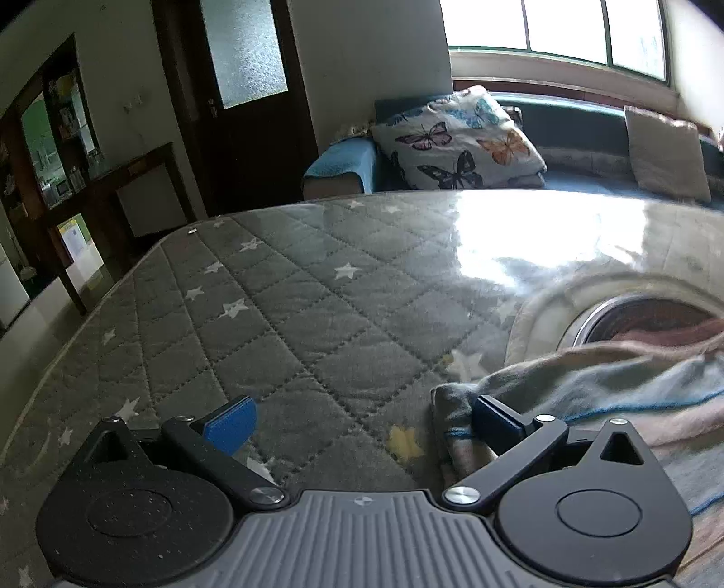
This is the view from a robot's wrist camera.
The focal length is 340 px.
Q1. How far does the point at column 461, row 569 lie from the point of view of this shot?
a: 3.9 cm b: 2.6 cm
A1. a

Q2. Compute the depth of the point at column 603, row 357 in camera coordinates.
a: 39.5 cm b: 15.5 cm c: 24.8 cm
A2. b

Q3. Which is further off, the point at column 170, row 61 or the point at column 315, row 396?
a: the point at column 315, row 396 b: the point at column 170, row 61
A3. b

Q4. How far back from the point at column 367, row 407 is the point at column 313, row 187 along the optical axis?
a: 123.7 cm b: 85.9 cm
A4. b

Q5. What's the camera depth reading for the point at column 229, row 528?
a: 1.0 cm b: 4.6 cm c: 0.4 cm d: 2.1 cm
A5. b

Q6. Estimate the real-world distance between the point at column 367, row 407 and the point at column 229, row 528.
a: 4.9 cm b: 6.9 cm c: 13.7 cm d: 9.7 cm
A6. c

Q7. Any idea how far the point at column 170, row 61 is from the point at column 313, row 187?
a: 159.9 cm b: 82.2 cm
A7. a

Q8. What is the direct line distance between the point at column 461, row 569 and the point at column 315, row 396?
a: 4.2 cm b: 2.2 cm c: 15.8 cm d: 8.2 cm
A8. c

